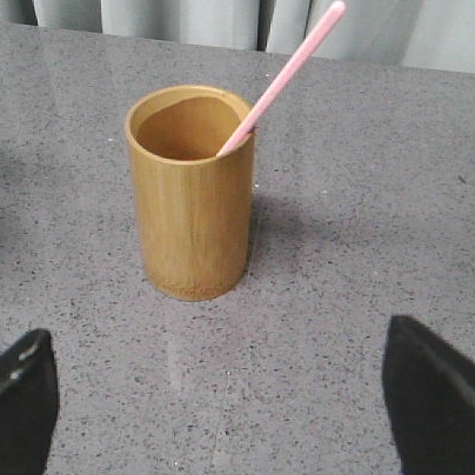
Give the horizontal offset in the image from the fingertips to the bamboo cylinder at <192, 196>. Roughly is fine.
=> left 2 cm
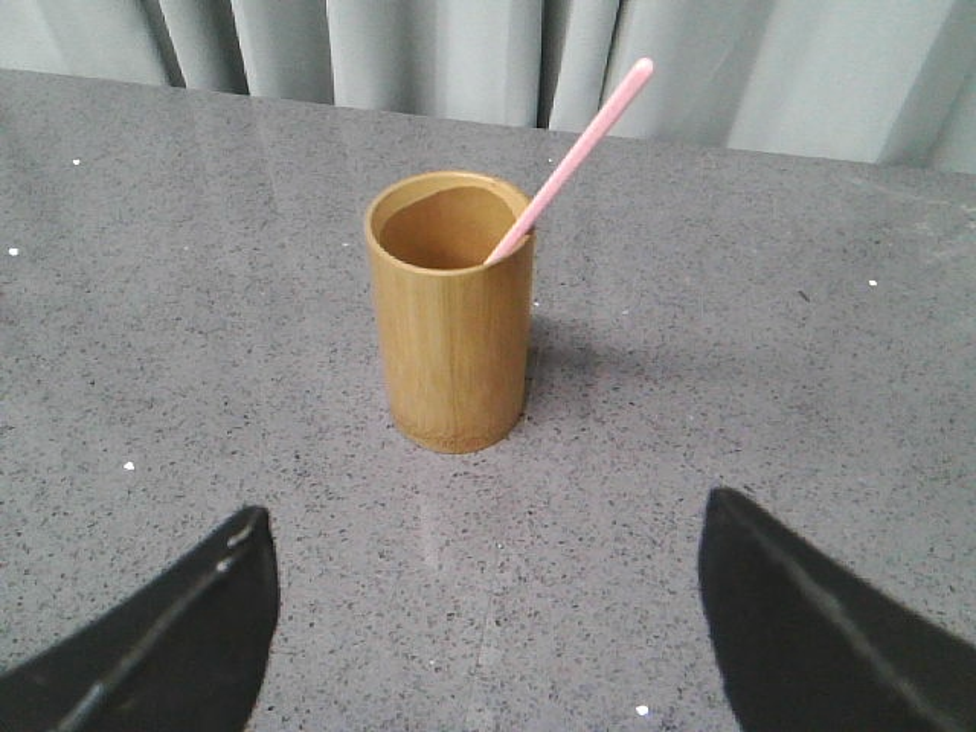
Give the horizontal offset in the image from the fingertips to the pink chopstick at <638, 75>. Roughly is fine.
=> right 5 cm
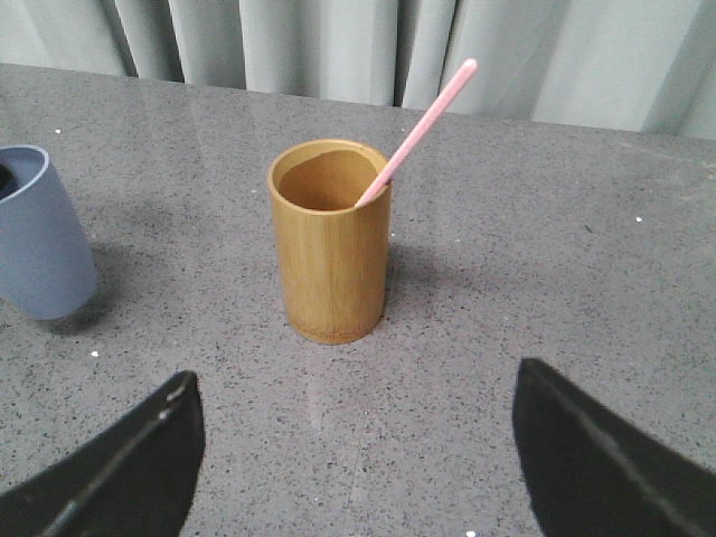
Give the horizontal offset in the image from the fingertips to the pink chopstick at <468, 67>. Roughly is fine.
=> right 5 cm
